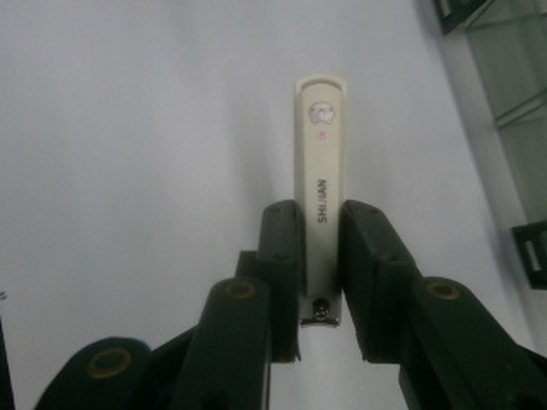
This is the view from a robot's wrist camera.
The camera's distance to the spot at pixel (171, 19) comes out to six inches.
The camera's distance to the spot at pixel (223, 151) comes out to six inches.
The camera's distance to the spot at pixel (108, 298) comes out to six inches.
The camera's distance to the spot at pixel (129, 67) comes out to six inches.
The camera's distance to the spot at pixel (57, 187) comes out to six inches.
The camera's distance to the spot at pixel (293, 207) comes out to four inches.
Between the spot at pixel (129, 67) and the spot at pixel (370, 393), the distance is seven inches.
